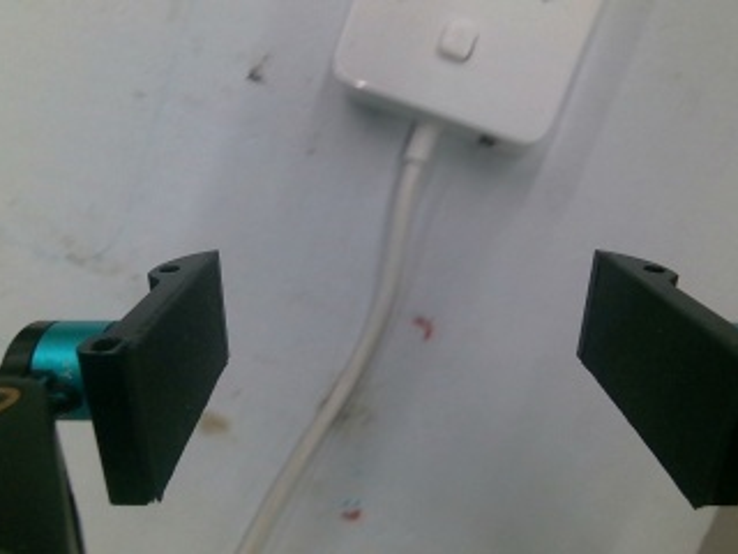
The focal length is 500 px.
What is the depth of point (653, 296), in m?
0.088
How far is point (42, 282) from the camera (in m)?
0.249
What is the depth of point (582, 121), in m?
0.207
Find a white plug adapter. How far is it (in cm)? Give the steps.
Location: (467, 63)
Opposite edges: (337, 73), (570, 73)
Size in pixels = 570 - 337 = 233 px
Real size ~ 8.5 cm
Depth = focal length * real size / size in pixels = 500 * 8.5 / 233 = 18.2 cm
